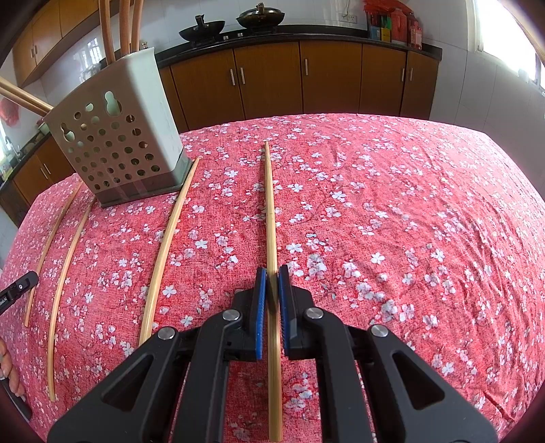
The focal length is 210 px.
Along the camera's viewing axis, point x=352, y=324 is 106 mm out.
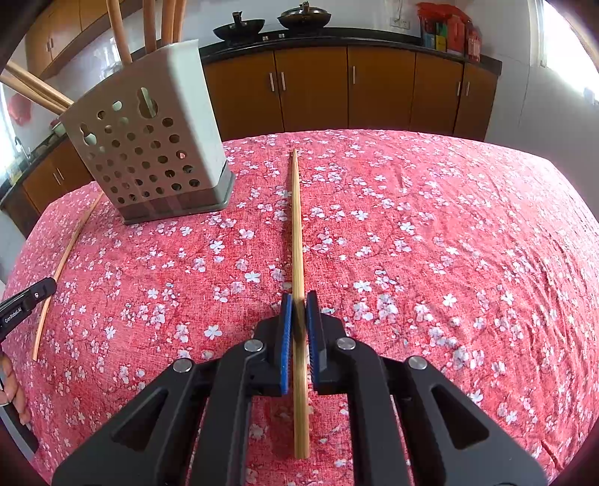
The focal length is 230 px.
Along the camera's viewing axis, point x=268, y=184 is 209 mm out.
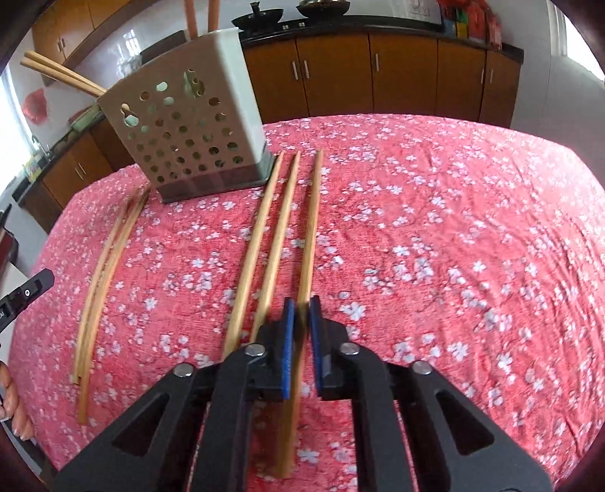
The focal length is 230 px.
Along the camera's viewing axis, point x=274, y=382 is 63 mm out.
